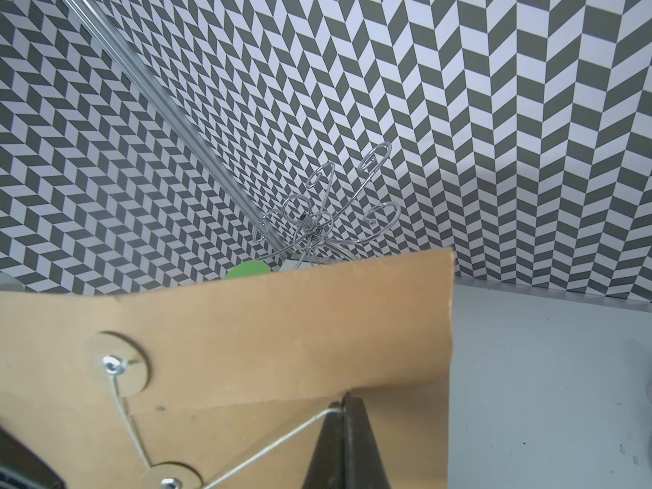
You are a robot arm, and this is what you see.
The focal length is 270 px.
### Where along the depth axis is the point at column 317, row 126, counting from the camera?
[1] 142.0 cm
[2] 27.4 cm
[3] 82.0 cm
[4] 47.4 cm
[4]

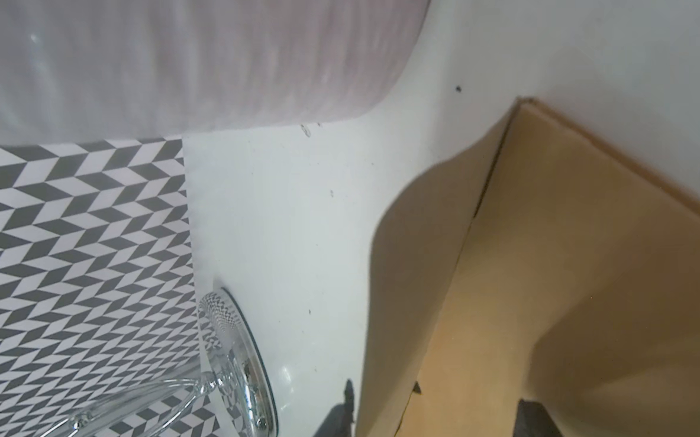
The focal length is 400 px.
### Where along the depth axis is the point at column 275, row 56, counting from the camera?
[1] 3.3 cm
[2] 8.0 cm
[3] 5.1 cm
[2]

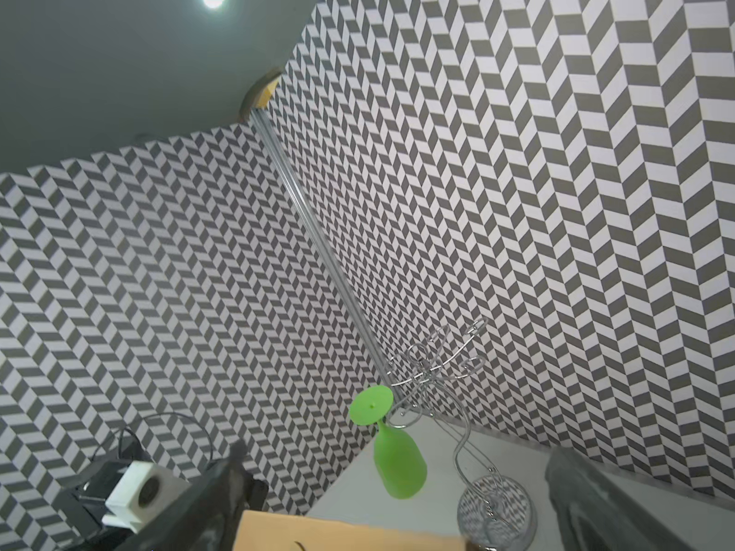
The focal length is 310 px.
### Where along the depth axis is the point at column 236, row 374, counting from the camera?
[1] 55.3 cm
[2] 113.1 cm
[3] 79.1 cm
[3]

